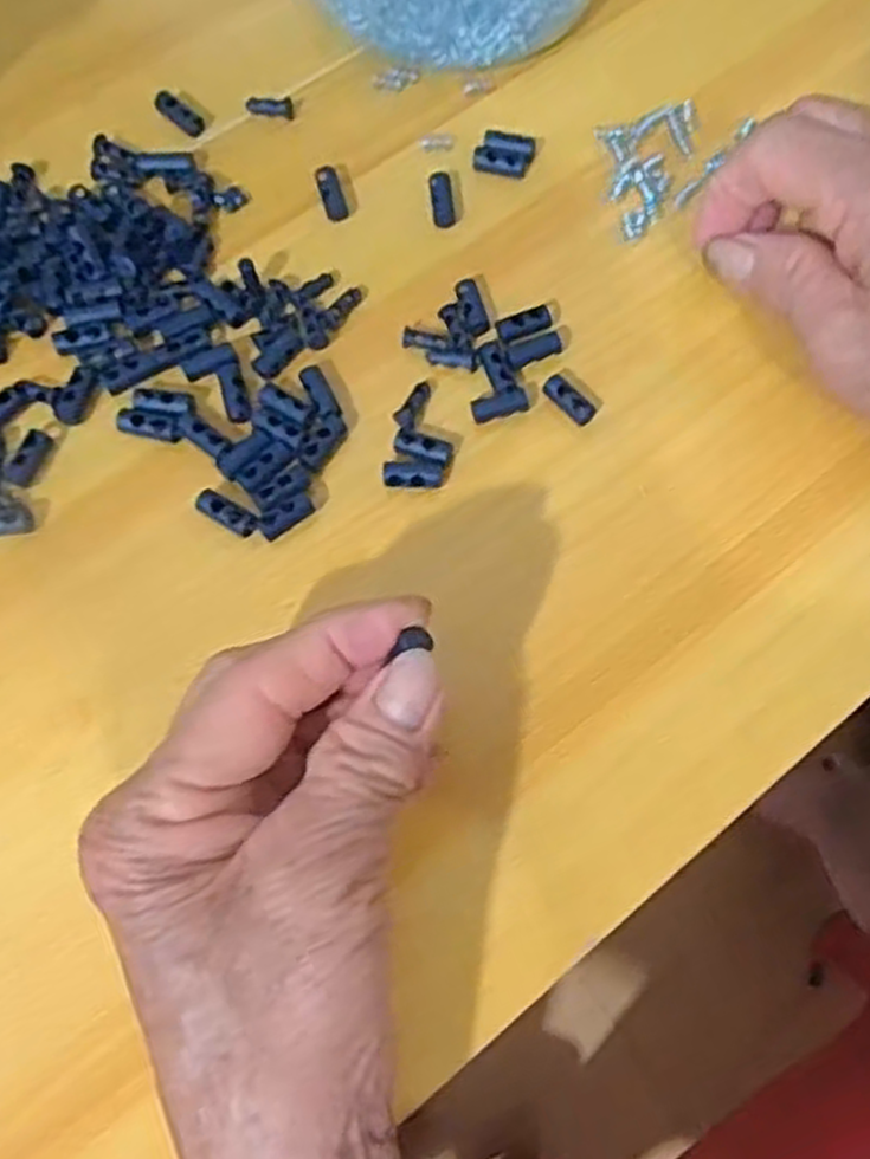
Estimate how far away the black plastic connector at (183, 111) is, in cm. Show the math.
Opposite edges: (156, 93), (204, 132)
Physical size ≈ 2.2 cm
Size in pixels = √((204 − 156)² + (132 − 93)²) = 62 px
Focal length ≈ 930 px
Distance from the camera = focal length × physical size / size in pixels = 930 × 2.2 / 62 = 33.0 cm
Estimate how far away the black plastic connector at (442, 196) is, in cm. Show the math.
Opposite edges: (439, 171), (447, 229)
Physical size ≈ 2.0 cm
Size in pixels = √((447 − 439)² + (229 − 171)²) = 59 px
Distance from the camera = focal length × physical size / size in pixels = 930 × 2.0 / 59 = 31.5 cm
